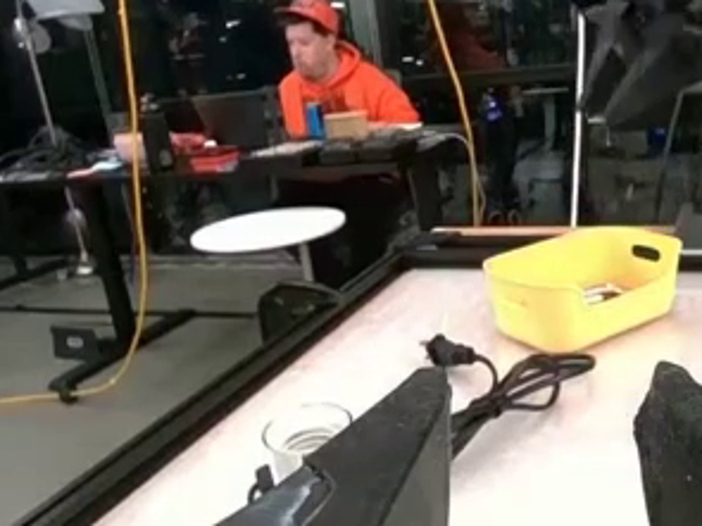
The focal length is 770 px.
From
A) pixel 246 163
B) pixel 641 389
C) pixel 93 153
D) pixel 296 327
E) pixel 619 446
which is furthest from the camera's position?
pixel 93 153

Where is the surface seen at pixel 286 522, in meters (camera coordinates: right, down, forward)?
(-0.005, 0.022, 0.066)

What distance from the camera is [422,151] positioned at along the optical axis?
2452 mm

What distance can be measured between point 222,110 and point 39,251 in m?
2.276

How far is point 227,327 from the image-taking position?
3702 mm

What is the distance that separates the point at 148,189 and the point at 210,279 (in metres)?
1.234

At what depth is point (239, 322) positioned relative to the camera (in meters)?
3.697

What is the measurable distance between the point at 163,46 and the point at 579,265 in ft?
11.522

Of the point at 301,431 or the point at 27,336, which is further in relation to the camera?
the point at 27,336

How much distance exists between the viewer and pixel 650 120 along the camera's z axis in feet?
1.743

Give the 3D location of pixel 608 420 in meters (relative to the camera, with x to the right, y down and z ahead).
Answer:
(0.161, 0.098, 0.463)

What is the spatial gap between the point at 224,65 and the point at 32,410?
5.744 feet

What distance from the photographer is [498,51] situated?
359.3 centimetres

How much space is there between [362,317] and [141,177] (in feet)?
6.720

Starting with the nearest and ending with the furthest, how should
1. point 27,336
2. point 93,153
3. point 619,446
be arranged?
point 619,446
point 93,153
point 27,336

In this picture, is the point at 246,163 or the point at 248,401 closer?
the point at 248,401

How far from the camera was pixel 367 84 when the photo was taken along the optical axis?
2.863 meters

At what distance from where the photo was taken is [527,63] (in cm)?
357.7

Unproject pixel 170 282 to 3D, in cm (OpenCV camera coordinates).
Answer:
(-89.1, 9.8, 404.6)

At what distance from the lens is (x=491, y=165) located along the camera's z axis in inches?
138.59

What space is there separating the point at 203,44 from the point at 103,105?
54.2 cm

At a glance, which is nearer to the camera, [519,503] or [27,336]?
[519,503]

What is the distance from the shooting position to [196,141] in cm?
275.0
